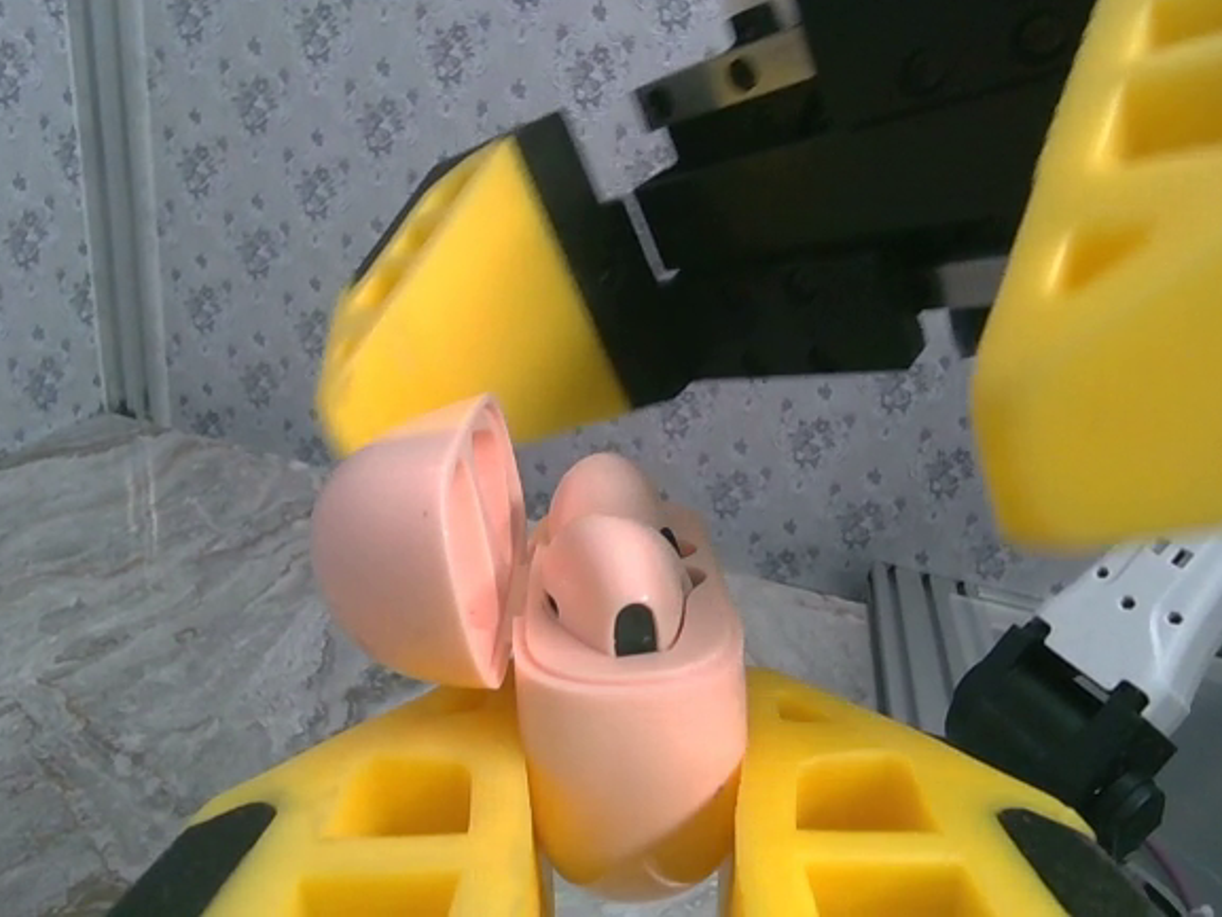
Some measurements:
The hinged lid has a width of 0.8 in.
From the viewpoint of this photo, the hinged lid is 2.6 in away.
Measured from the camera, the pink charging case is 2.6 in away.
